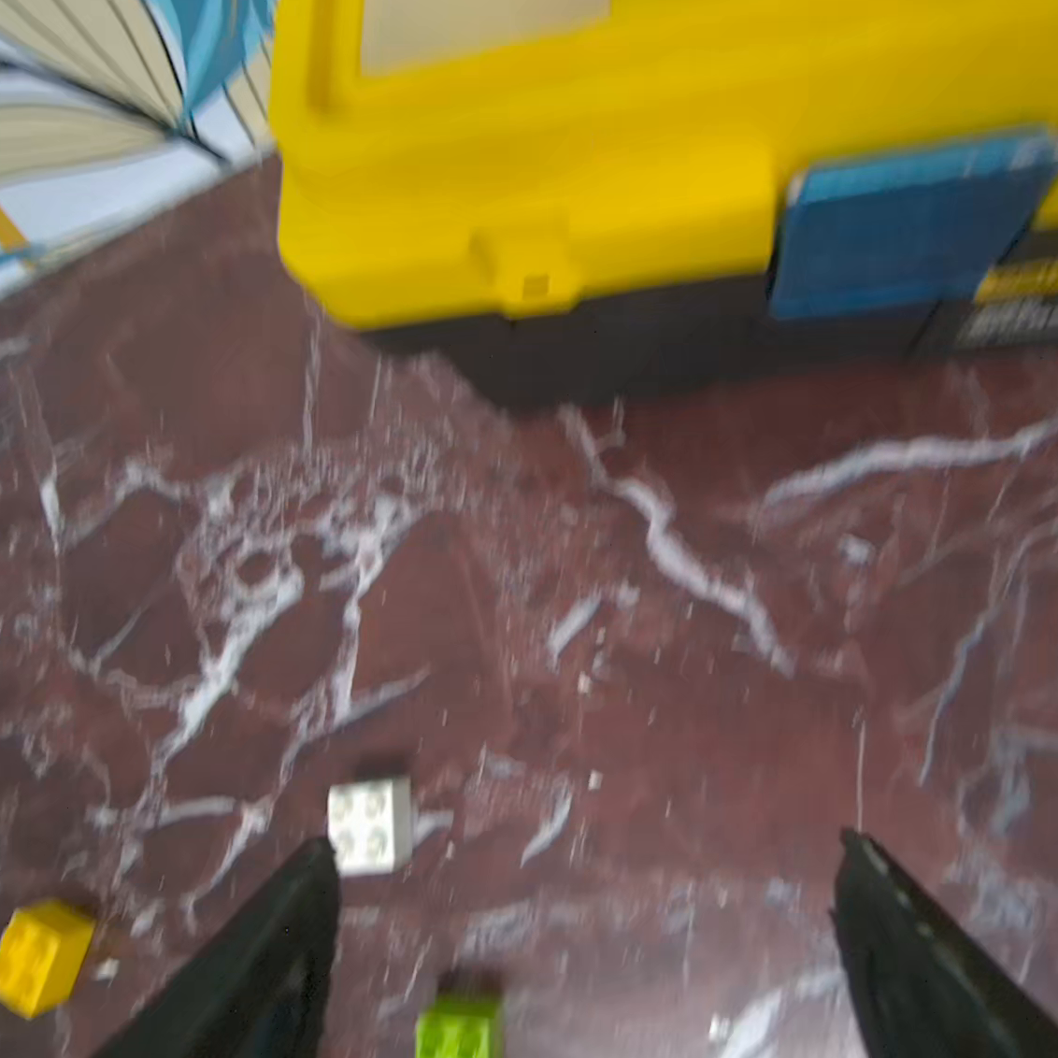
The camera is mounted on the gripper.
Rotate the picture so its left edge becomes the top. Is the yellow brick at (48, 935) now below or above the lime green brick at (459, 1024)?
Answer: above
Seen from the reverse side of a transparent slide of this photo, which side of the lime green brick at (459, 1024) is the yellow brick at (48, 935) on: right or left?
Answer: right
